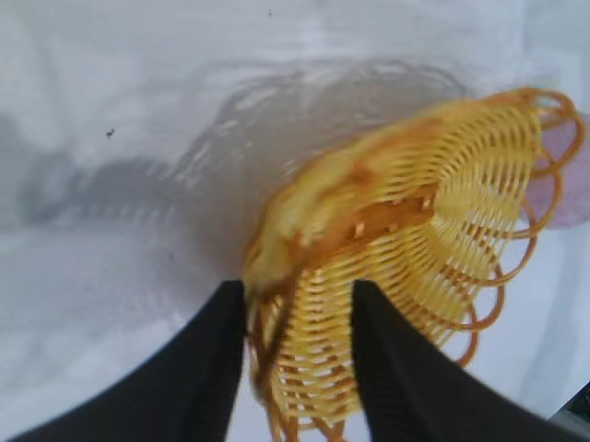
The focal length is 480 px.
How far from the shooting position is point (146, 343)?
0.178m

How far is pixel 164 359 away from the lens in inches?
3.31

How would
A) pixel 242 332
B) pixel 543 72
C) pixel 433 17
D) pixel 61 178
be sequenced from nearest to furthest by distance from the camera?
pixel 242 332, pixel 61 178, pixel 433 17, pixel 543 72

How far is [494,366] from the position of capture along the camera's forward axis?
0.343 m

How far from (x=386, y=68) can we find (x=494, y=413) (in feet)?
0.538

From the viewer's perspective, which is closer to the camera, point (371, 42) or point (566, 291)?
point (371, 42)

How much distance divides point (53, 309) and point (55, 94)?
6.8 cm

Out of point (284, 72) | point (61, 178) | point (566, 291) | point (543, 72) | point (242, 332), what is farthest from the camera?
point (566, 291)

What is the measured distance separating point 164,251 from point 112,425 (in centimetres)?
11.2

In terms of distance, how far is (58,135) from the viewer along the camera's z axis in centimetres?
14.4

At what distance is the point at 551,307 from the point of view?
371 millimetres

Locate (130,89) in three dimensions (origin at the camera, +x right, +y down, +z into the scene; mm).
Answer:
(-54, -38, 152)

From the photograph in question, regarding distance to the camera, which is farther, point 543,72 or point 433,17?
point 543,72

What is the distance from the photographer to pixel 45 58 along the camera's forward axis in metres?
0.137

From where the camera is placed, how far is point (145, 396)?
2.84 inches

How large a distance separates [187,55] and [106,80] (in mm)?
28

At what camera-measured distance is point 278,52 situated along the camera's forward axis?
176 millimetres

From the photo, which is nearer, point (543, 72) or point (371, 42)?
point (371, 42)

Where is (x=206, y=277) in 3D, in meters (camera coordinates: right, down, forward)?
(-0.036, 0.027, 0.185)

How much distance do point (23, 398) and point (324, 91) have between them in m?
0.151

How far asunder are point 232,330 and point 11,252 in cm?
8.5

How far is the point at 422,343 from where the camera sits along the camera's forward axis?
3.60 inches

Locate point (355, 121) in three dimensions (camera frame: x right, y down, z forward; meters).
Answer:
(0.023, -0.038, 0.204)
